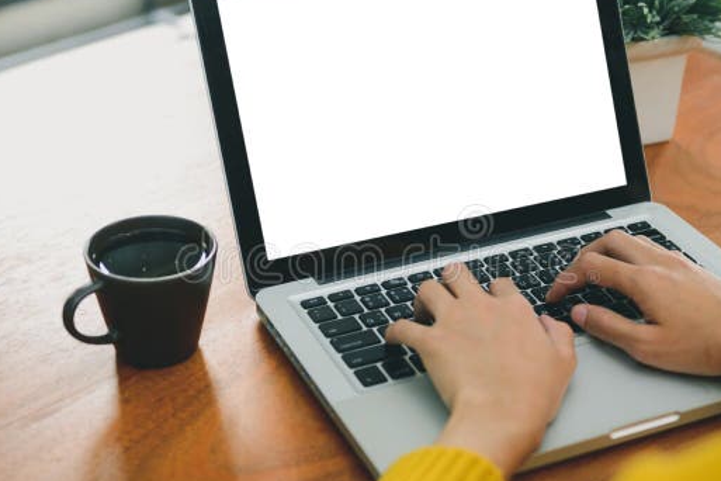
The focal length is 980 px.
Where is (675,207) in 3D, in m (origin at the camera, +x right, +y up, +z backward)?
(0.32, 0.03, -0.98)

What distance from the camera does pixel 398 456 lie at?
644 millimetres

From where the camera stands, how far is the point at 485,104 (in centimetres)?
86

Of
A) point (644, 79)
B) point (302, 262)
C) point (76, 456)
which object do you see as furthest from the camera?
point (644, 79)

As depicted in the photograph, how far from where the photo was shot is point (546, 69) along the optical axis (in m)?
0.88

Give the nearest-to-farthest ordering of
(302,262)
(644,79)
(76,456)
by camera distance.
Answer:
(76,456), (302,262), (644,79)

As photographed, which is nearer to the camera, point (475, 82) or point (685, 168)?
point (475, 82)

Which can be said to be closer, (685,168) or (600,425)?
(600,425)

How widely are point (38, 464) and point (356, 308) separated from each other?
26cm

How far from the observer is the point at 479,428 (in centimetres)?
62

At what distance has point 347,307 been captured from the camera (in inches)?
30.4

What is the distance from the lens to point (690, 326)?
0.71 metres

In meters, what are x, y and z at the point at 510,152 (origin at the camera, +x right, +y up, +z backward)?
(0.13, 0.08, -0.87)

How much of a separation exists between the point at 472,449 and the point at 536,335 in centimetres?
12

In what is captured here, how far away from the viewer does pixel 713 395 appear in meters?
0.71

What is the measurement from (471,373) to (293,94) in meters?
0.29

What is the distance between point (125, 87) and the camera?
1.15 meters

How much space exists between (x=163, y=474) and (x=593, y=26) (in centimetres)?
55

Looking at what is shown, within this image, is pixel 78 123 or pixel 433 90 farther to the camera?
pixel 78 123

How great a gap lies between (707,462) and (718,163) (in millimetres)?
795

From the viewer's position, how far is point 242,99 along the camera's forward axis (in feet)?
2.57

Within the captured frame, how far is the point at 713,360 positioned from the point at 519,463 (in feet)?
0.61

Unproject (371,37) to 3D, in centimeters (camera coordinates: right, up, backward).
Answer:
(1, 17, -82)
